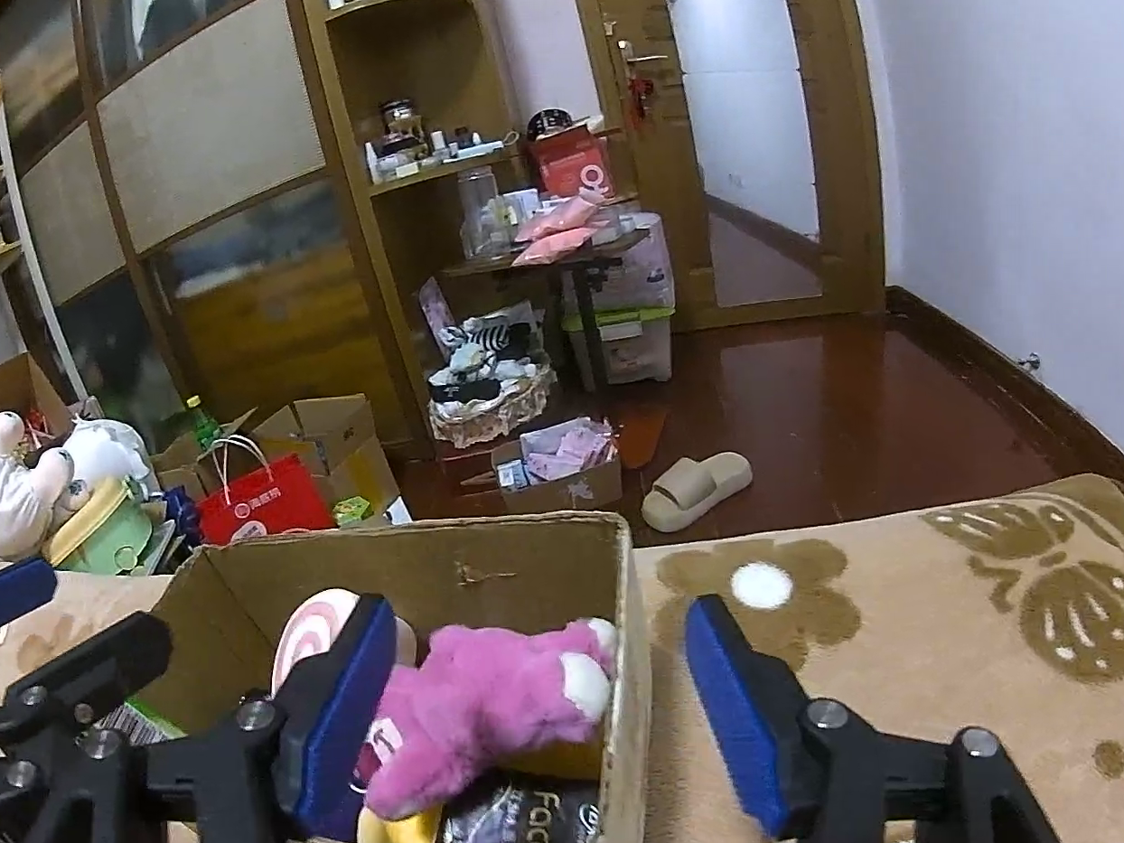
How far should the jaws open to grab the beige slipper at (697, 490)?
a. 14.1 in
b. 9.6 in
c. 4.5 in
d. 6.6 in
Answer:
c.
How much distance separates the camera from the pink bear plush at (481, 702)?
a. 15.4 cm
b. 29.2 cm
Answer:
a.
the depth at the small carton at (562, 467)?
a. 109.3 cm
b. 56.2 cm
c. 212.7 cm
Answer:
a.
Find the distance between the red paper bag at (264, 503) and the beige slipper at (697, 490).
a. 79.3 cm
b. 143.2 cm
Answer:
a.
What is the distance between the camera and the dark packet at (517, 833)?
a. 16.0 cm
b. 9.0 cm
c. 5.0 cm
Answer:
a.
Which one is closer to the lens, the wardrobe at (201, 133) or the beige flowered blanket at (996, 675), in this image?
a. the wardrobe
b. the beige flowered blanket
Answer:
b.
